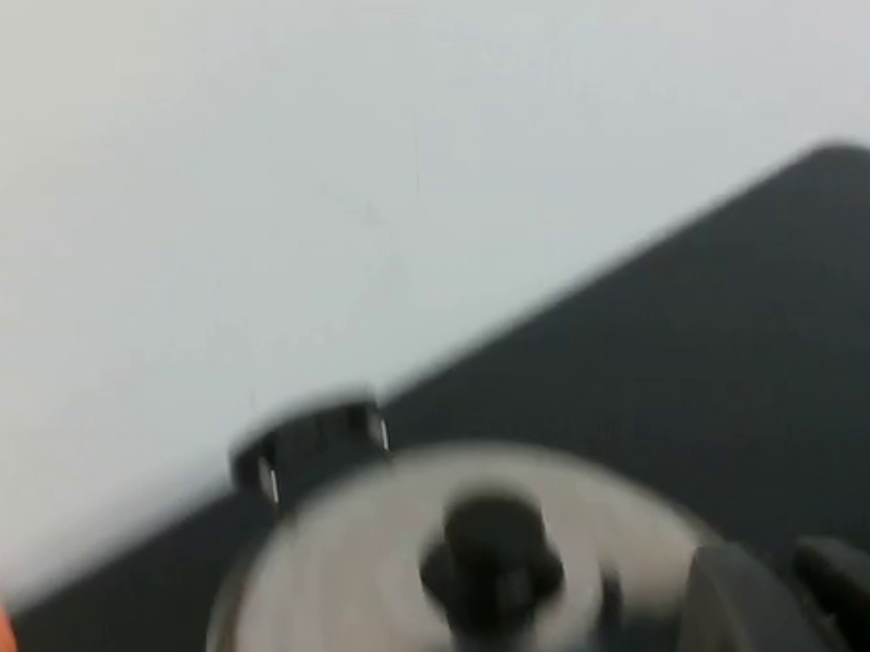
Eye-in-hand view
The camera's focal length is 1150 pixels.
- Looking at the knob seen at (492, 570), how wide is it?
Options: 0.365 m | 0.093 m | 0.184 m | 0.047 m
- 0.047 m
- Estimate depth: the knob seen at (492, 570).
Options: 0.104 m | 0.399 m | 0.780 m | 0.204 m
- 0.399 m
